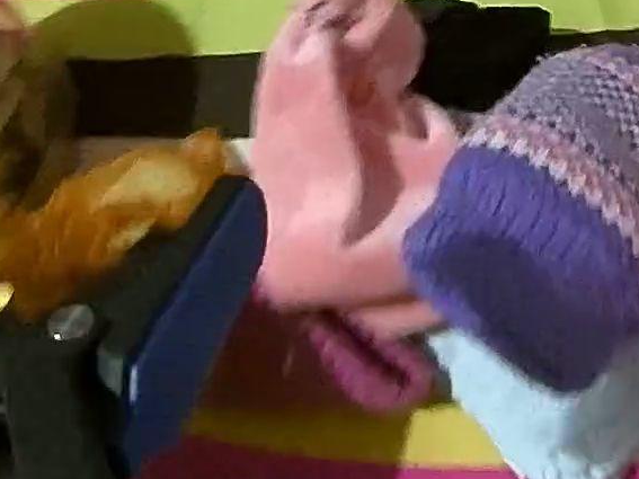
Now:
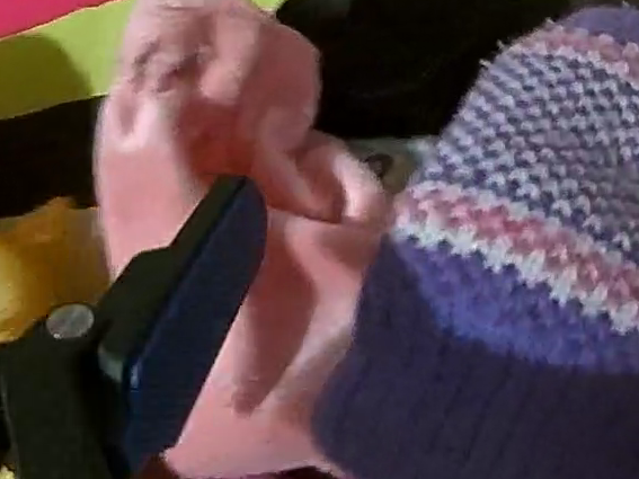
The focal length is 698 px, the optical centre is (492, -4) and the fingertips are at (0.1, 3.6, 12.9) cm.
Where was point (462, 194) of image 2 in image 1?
[520, 122]
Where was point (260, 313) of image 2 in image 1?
[363, 187]
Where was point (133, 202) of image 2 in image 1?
[289, 98]
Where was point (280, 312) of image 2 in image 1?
[376, 190]
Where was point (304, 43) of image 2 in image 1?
[417, 28]
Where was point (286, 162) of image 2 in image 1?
[392, 99]
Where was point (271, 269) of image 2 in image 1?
[372, 162]
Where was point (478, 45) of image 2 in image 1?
[527, 56]
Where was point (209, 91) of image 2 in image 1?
[352, 40]
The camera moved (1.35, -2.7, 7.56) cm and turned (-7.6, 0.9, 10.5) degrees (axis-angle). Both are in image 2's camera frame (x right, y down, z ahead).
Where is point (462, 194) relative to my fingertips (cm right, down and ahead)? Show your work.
Match in image 1: (520, 122)
Lens distortion: small
Without the rotation = (520, 122) rotated by (7.6, -0.9, -10.5) degrees = (523, 22)
Disparity in y = 22 − 194 = -172 px
Pixels from centre = 22 − (-4) = 26 px
Depth = (focal length × move down − pixels from centre × move ahead) ÷ disparity = (698 × (-2.7) − 26 × 7.56) ÷ (-172) = (-1884.6 − 196.56) ÷ (-172) = -2081.16 ÷ (-172) = 12.1 cm
Right of the camera = (x − centre x) × depth ÷ focal length = (462 − 492) × 12.1 ÷ 698 = -0.5 cm
Down from the camera = (y − centre y) × depth ÷ focal length = (194 − (-4)) × 12.1 ÷ 698 = 3.4 cm
Offset = (right, down, depth) − fingertips = (-0.5, 3.4, 12.1) − (0.1, 3.6, 12.9) = (-0.6, -0.2, -0.8) cm
Between the fingers? yes
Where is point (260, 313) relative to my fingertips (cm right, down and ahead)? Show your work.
Match in image 1: (363, 187)
Lens distortion: too large to triangulate
Depth by eye ≈ 11.3 cm
Right of the camera ≈ -4.2 cm
Down from the camera ≈ 5.8 cm
Offset = (right, down, depth) − fingertips = (-4.2, 5.8, 11.3) − (0.1, 3.6, 12.9) = (-4.3, 2.2, -1.6) cm
Between the fingers? maybe
